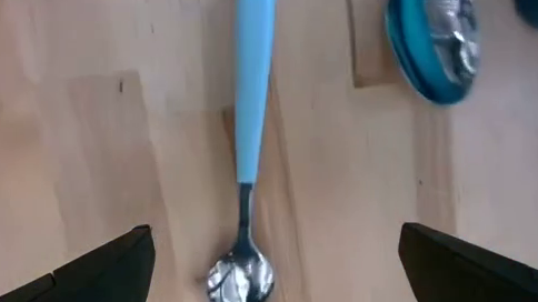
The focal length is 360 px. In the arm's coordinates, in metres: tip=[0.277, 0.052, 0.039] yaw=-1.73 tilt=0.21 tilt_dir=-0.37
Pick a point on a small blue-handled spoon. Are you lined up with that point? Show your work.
Small blue-handled spoon: pixel (246, 164)
Going straight down, the gripper lands at: (271, 208)
Gap right in the picture ≈ -0.011 m
Gap up in the picture ≈ 0.019 m
Picture right, in the arm's axes = (cos(yaw), sin(yaw)) = (cos(-1.73), sin(-1.73)) = (-0.159, -0.987)
Picture up, in the arm's axes = (-sin(yaw), cos(yaw)) = (0.987, -0.159)
Move = gap right × picture right + gap up × picture up = -0.011 × (-0.159, -0.987) + 0.019 × (0.987, -0.159) = (0.021, 0.008) m
New position = tip + move = (0.277, 0.052) + (0.021, 0.008) = (0.298, 0.060) m
Length of the move = √(0.021² + 0.008²) = 0.022 m
Lined up (within 0.02 m)? 0.022 ≥ 0.02, so no
